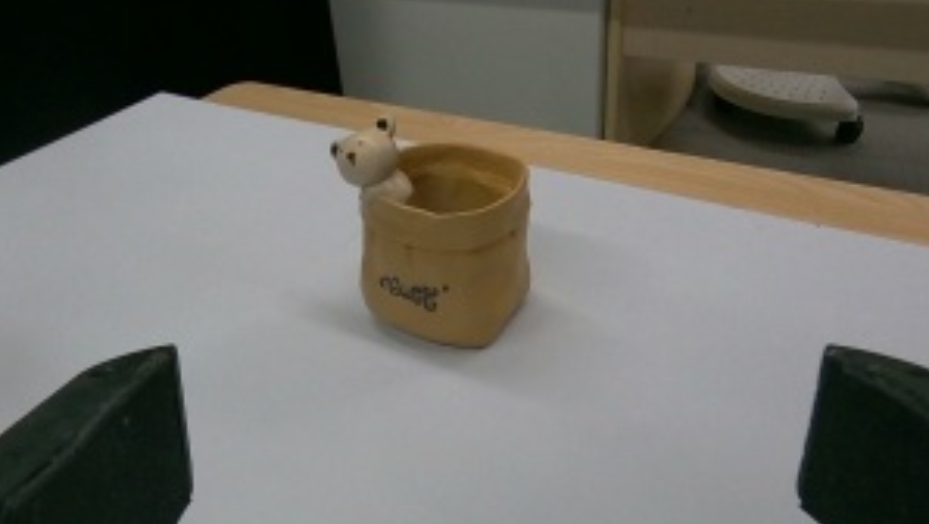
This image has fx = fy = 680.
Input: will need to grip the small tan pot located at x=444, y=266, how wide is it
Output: Around 0.074 m, I'd say.
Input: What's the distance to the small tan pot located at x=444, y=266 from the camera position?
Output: 0.299 m.
